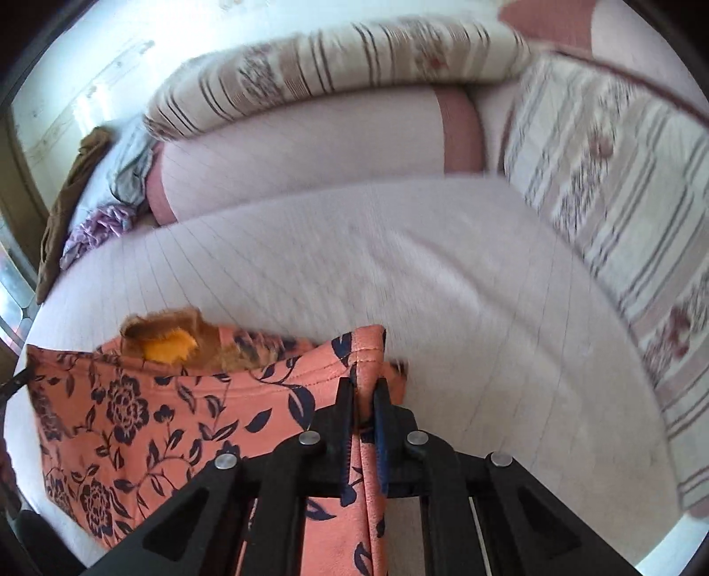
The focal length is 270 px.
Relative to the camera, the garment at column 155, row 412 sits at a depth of 21.3 centimeters.
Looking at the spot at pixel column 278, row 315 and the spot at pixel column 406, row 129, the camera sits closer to the spot at pixel column 278, row 315.
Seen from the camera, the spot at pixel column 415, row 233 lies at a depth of 40.0 centimeters.
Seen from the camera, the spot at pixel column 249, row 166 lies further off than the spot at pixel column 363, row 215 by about 11.3 centimeters.
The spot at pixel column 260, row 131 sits 50.3 centimeters from the camera.
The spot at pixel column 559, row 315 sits 28.8 centimeters from the camera.
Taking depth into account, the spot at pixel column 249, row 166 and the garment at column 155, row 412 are 56.7 centimeters apart.
